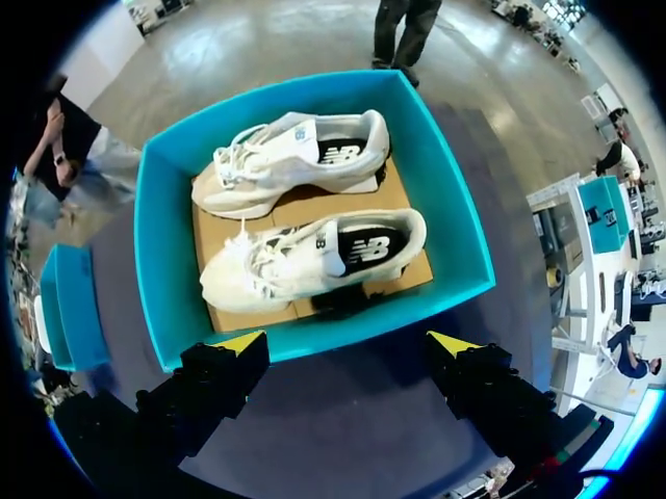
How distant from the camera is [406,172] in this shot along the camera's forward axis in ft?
0.998

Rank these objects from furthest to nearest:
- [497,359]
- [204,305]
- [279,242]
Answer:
1. [204,305]
2. [279,242]
3. [497,359]

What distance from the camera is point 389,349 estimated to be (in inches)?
12.19

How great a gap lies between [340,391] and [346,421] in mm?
66

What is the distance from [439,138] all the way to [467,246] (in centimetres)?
12.5

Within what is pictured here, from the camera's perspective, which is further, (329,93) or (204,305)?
(204,305)

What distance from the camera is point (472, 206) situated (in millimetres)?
196

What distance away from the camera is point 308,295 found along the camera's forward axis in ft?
0.709

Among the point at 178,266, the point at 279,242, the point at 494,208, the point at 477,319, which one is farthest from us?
the point at 494,208

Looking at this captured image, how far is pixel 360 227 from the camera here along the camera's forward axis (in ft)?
0.905

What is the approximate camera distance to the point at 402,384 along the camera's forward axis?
305 millimetres

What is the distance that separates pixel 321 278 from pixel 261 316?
0.158m

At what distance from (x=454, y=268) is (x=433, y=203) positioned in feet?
0.288

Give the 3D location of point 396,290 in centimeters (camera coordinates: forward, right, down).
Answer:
(31.4, 7.3, 5.1)

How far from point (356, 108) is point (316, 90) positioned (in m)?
0.075

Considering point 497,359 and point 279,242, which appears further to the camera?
point 279,242

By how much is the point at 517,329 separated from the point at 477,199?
0.280 m

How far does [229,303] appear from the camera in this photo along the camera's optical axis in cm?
23.3

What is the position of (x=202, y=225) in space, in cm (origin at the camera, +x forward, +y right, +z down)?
(29.9, -23.7, -5.0)

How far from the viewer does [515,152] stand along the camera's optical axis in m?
1.331

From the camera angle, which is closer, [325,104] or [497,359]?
[497,359]

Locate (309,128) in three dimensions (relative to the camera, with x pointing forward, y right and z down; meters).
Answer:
(0.209, -0.042, -0.140)

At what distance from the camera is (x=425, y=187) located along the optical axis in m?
0.270
